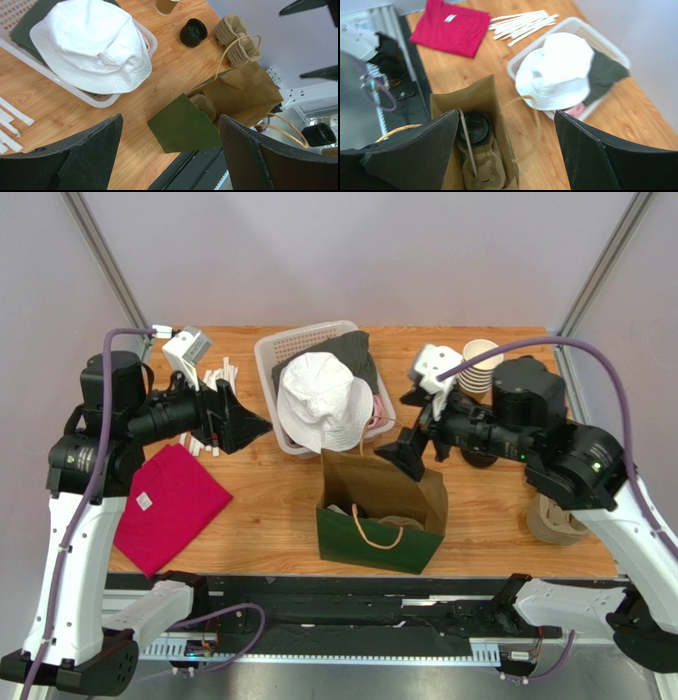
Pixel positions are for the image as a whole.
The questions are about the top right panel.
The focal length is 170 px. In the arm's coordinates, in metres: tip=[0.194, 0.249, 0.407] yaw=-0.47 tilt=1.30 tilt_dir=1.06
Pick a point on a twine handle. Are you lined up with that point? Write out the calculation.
Twine handle: at (536, 114)
Going straight down, the gripper lands at: (491, 152)
Offset right in the image ≈ 0.144 m
Offset up in the image ≈ 0.120 m
Image right, in the arm's axes = (cos(yaw), sin(yaw)) = (cos(-0.47), sin(-0.47)) = (0.892, -0.453)
Image up, in the arm's axes = (-sin(yaw), cos(yaw)) = (0.453, 0.892)
Move = offset right × image right + offset up × image up = 0.144 × (0.892, -0.453) + 0.120 × (0.453, 0.892) = (0.183, 0.042) m
Target = tip + move = (0.194, 0.249) + (0.183, 0.042) = (0.377, 0.291) m
Length of the move = √(0.183² + 0.042²) = 0.188 m
Lined up (within 0.02 m)? 0.188 ≥ 0.02, so no
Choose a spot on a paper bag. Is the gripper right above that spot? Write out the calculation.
Paper bag: at (470, 93)
Going straight down, the gripper lands at: (491, 152)
Offset right in the image ≈ -0.050 m
Offset up in the image ≈ 0.094 m
Image right, in the arm's axes = (cos(yaw), sin(yaw)) = (cos(-0.47), sin(-0.47)) = (0.892, -0.453)
Image up, in the arm's axes = (-sin(yaw), cos(yaw)) = (0.453, 0.892)
Move = offset right × image right + offset up × image up = -0.050 × (0.892, -0.453) + 0.094 × (0.453, 0.892) = (-0.002, 0.106) m
Target = tip + move = (0.194, 0.249) + (-0.002, 0.106) = (0.192, 0.355) m
Length of the move = √((-0.002)² + 0.106²) = 0.106 m
Lined up (within 0.02 m)? 0.106 ≥ 0.02, so no
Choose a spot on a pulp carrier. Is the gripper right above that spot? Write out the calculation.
Pulp carrier: at (484, 168)
Going straight down, the gripper lands at: (491, 152)
Offset right in the image ≈ -0.016 m
Offset up in the image ≈ -0.042 m
Image right, in the arm's axes = (cos(yaw), sin(yaw)) = (cos(-0.47), sin(-0.47)) = (0.892, -0.453)
Image up, in the arm's axes = (-sin(yaw), cos(yaw)) = (0.453, 0.892)
Move = offset right × image right + offset up × image up = -0.016 × (0.892, -0.453) + (-0.042) × (0.453, 0.892) = (-0.033, -0.030) m
Target = tip + move = (0.194, 0.249) + (-0.033, -0.030) = (0.161, 0.219) m
Length of the move = √((-0.033)² + (-0.030)²) = 0.045 m
Lined up (within 0.02 m)? 0.045 ≥ 0.02, so no
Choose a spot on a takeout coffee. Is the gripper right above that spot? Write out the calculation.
Takeout coffee: at (475, 127)
Going straight down, the gripper lands at: (491, 152)
Offset right in the image ≈ -0.045 m
Offset up in the image ≈ 0.053 m
Image right, in the arm's axes = (cos(yaw), sin(yaw)) = (cos(-0.47), sin(-0.47)) = (0.892, -0.453)
Image up, in the arm's axes = (-sin(yaw), cos(yaw)) = (0.453, 0.892)
Move = offset right × image right + offset up × image up = -0.045 × (0.892, -0.453) + 0.053 × (0.453, 0.892) = (-0.016, 0.068) m
Target = tip + move = (0.194, 0.249) + (-0.016, 0.068) = (0.178, 0.317) m
Length of the move = √((-0.016)² + 0.068²) = 0.070 m
Lined up (within 0.02 m)? 0.070 ≥ 0.02, so no
